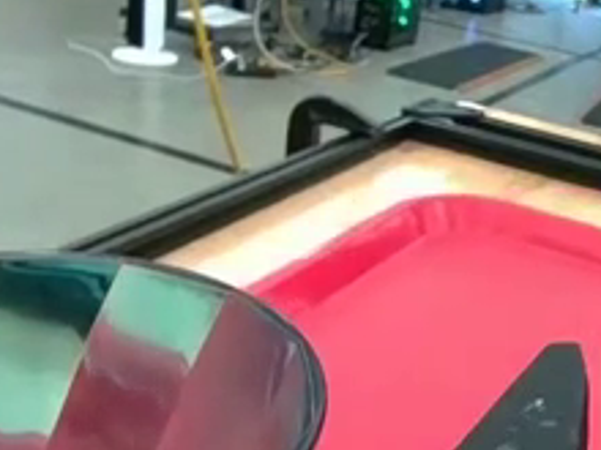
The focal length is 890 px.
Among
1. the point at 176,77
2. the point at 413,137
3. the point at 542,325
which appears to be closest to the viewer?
the point at 542,325

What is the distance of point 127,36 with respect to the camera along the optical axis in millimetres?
4823

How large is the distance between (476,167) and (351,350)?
359 millimetres

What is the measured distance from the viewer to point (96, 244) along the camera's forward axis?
531mm

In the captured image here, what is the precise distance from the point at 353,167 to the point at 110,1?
5.12m

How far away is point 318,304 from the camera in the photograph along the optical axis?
49.1 centimetres

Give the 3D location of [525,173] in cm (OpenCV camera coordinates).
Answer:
(19.9, -4.6, 76.6)

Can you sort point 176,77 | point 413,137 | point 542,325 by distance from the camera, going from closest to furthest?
point 542,325 → point 413,137 → point 176,77

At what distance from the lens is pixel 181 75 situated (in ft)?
14.22

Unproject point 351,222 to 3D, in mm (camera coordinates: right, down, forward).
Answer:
(37, -2, 624)

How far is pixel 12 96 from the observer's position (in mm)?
3768

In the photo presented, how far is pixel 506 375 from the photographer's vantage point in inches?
17.11

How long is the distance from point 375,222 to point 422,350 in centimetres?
12.0

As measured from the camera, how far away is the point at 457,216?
60.1 centimetres

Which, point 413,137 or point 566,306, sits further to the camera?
point 413,137

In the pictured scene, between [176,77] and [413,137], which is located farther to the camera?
[176,77]

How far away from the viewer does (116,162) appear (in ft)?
10.71

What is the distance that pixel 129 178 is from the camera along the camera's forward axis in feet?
10.23

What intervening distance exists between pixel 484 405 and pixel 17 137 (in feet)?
10.36

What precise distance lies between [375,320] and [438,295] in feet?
0.16

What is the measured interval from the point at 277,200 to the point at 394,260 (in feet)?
0.41

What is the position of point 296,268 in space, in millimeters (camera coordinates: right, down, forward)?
(0, 23, 486)
